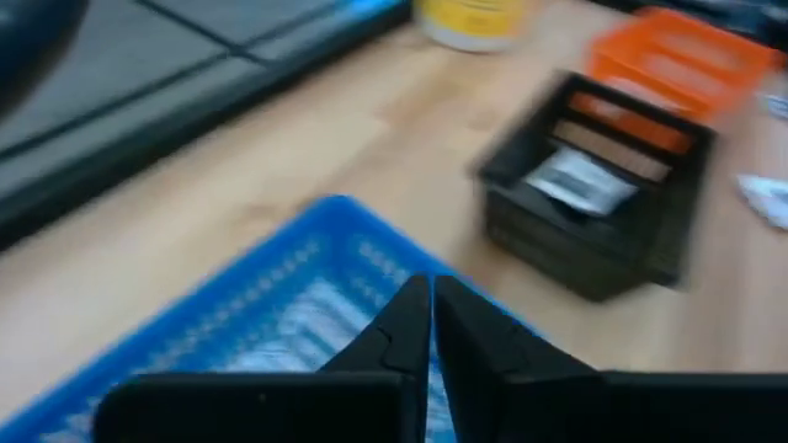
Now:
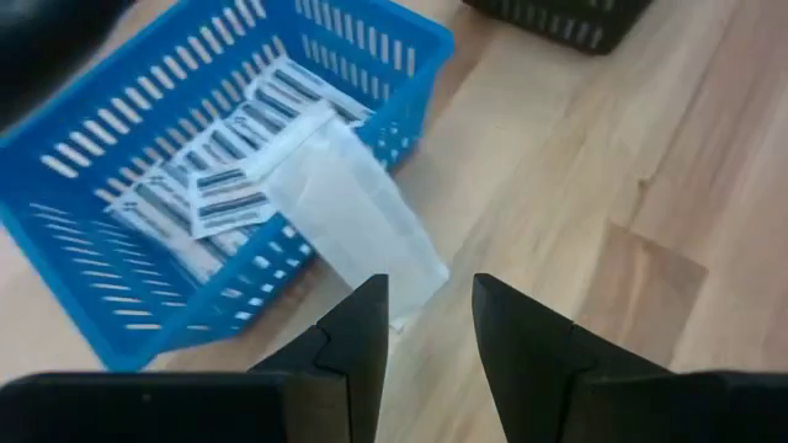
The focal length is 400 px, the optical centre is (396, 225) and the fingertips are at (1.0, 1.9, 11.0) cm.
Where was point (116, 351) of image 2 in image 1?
out of view
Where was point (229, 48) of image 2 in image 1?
[280, 283]
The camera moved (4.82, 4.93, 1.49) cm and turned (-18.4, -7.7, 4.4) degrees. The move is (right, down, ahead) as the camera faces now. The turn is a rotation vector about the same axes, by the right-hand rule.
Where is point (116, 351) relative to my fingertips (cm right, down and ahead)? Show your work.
Match in image 1: out of view, so can't triangulate
Estimated depth ≈ 11.3 cm
Right of the camera = (x - centre x) * depth / focal length = (116 - 396) * 11.3 / 400 = -7.9 cm
Down from the camera = (y - centre y) * depth / focal length = (351 - 225) * 11.3 / 400 = 3.6 cm
Offset = (right, down, depth) - fingertips = (-7.9, 3.6, 11.3) - (1.0, 1.9, 11.0) = (-8.9, 1.7, 0.3) cm
If I closed now, would that point be between the fingertips? no
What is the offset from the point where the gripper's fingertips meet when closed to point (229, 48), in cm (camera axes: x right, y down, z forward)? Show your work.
Match in image 1: (280, 283)
Lens distortion: small
With the camera's turn undone = (280, 283) rotated by (18.4, 7.7, -4.4) degrees = (336, 160)
Shift in y = 160 - 48 = 112 px
Pixels from centre = 160 - 225 = -65 px
Depth = (focal length * move down - pixels from centre * move ahead) / shift = (400 * 4.93 - (-65) * 1.49) / 112 = (1972 - (-96.85)) / 112 = 2068.85 / 112 = 18.5 cm
Right of the camera = (x - centre x) * depth / focal length = (229 - 396) * 18.5 / 400 = -7.7 cm
Down from the camera = (y - centre y) * depth / focal length = (48 - 225) * 18.5 / 400 = -8.2 cm
Offset = (right, down, depth) - fingertips = (-7.7, -8.2, 18.5) - (1.0, 1.9, 11.0) = (-8.7, -10.1, 7.5) cm
If I closed now, would that point be between the fingertips? no
